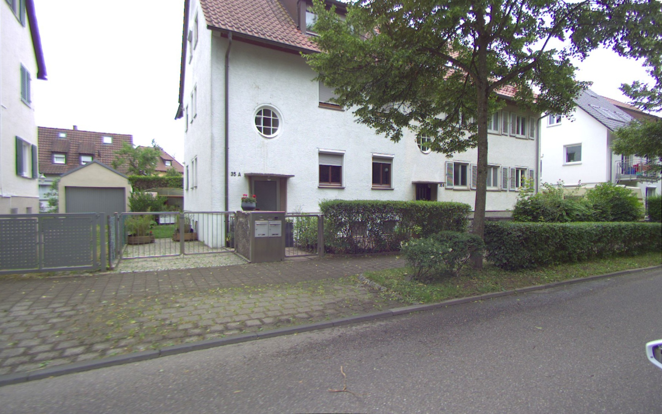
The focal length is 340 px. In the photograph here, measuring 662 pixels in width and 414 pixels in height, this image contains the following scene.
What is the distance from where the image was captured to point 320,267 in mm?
7577

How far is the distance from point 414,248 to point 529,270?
348 cm

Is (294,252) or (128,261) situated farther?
(294,252)

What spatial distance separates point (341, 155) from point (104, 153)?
103 ft

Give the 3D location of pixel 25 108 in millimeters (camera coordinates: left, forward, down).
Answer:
(12608, 13899, -3952)

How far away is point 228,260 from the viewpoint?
8251 millimetres

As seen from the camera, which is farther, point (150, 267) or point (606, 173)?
point (606, 173)

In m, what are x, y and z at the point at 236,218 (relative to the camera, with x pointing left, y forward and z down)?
(2.67, 9.36, 0.24)

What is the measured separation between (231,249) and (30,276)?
13.8ft

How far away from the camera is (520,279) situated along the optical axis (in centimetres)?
695

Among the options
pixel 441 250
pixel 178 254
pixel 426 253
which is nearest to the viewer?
pixel 426 253

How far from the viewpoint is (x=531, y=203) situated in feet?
45.6

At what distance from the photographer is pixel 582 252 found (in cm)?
1000

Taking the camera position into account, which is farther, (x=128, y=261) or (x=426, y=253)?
(x=128, y=261)

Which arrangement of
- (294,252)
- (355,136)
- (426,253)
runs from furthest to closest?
(355,136) → (294,252) → (426,253)

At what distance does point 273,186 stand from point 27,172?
35.9ft

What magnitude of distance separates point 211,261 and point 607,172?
2648 cm

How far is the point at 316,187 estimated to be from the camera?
12533 mm

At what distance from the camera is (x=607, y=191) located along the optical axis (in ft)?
55.2

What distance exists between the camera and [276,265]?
819cm

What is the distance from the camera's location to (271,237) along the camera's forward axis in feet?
28.3

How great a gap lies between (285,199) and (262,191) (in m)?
0.81

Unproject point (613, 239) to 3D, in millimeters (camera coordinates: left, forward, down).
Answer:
(-9190, 11123, 946)
